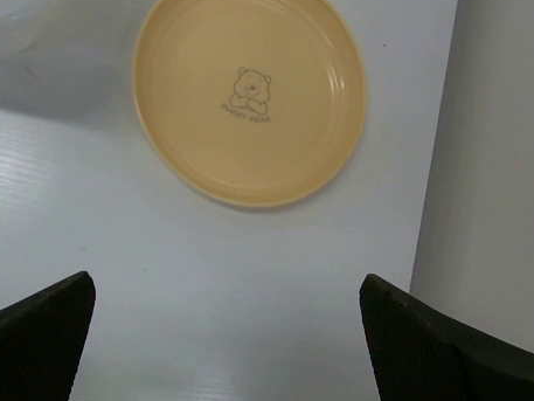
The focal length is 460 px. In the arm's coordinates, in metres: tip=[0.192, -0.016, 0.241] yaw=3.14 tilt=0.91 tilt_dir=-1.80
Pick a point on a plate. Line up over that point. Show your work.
Plate: at (250, 84)
Where the gripper would land: (162, 248)
Error right in the image ≈ 0.074 m
Error up in the image ≈ 0.138 m
Image right, in the arm's axes = (cos(yaw), sin(yaw)) = (cos(3.14), sin(3.14)) = (-1.000, 0.002)
Image up, in the arm's axes = (-sin(yaw), cos(yaw)) = (-0.002, -1.000)
Move = error right * image right + error up * image up = 0.074 * (-1.000, 0.002) + 0.138 * (-0.002, -1.000) = (-0.074, -0.138) m
Target = tip + move = (0.192, -0.016) + (-0.074, -0.138) = (0.118, -0.154) m
Length of the move = sqrt((-0.074)^2 + (-0.138)^2) = 0.157 m
Lined up to begin with (within 0.02 m)? 0.157 >= 0.02, so no
